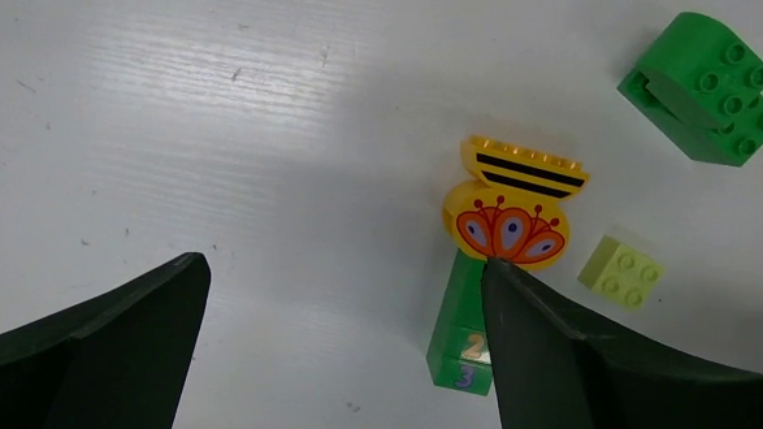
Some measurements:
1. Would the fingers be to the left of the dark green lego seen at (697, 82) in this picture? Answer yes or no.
yes
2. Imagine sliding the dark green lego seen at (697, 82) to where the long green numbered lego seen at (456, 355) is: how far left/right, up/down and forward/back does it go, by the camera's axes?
3.8in to the left, 5.4in down, 2.2in forward
